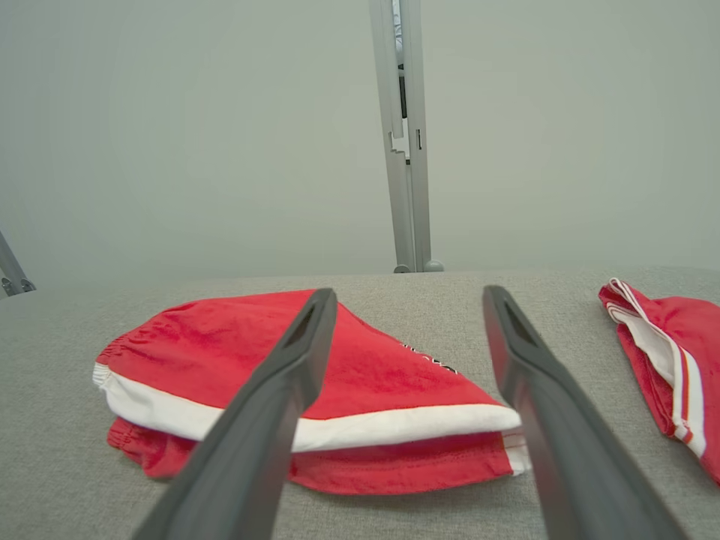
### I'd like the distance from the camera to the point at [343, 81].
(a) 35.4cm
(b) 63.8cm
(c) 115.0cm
b

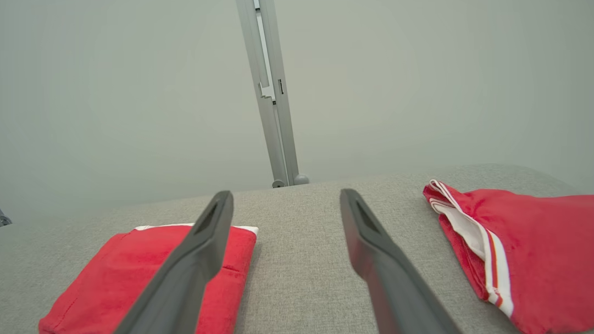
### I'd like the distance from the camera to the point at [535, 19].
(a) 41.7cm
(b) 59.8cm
b

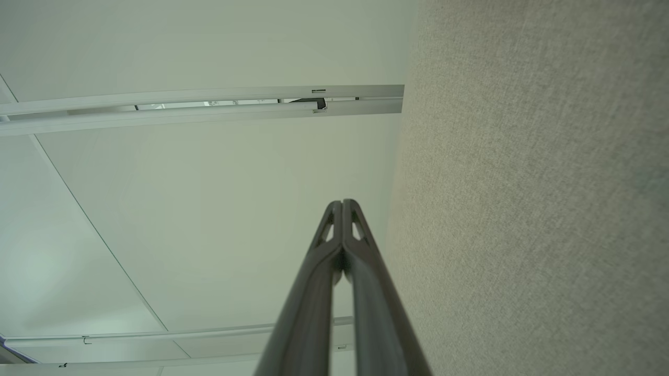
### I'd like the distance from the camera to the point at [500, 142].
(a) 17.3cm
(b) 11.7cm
a

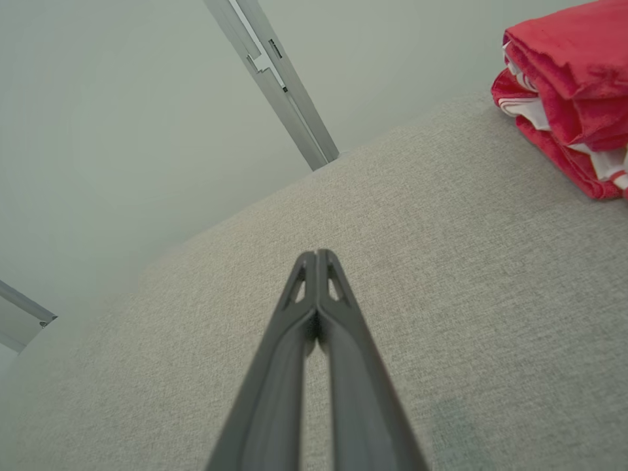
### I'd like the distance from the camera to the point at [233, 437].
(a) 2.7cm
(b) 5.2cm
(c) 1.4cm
b

